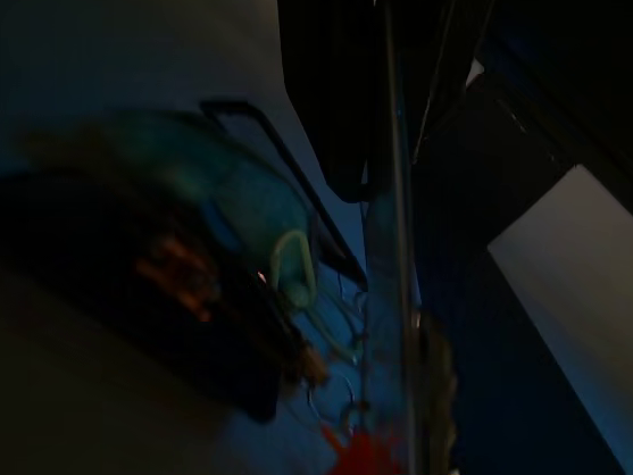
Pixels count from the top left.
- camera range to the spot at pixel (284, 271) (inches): 6.6
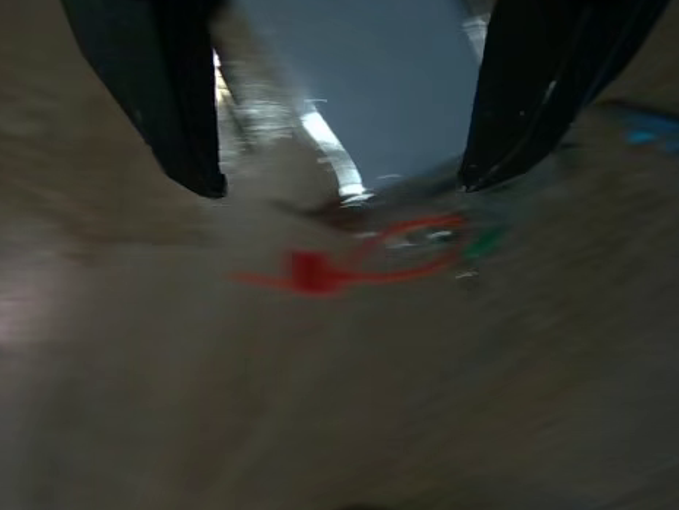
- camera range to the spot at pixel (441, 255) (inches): 9.3
